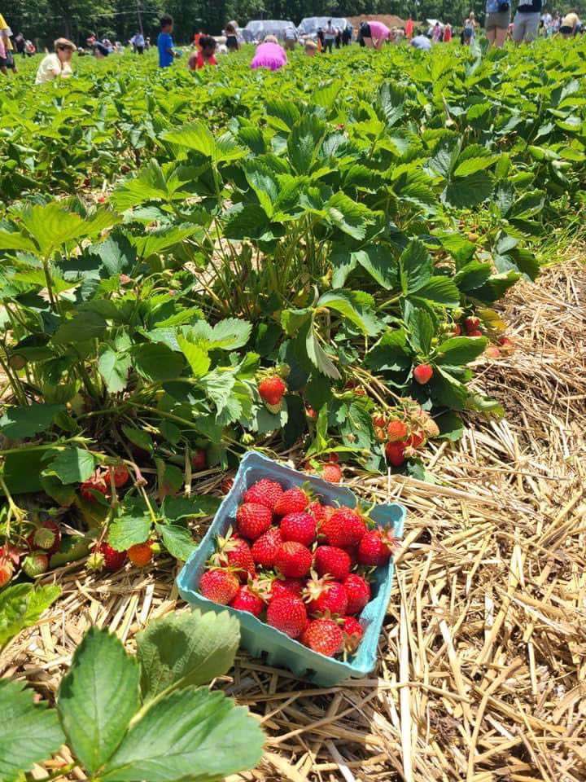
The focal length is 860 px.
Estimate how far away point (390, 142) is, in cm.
88.4
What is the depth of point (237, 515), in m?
0.643
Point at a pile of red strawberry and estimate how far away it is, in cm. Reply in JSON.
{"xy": [299, 566], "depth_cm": 59.8}
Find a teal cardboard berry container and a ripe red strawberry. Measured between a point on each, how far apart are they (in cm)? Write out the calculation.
Teal cardboard berry container: at (264, 631), depth ≈ 56.2 cm
Ripe red strawberry: at (235, 557), depth ≈ 60.8 cm
Gap in the image plane ≈ 4.5 cm
Depth gap = 60.8 - 56.2 = 4.6 cm
Distance = √(gap in the image plane² + depth gap²) = √(4.5² + 4.6²) = 6.4 cm
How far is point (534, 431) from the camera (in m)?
0.890
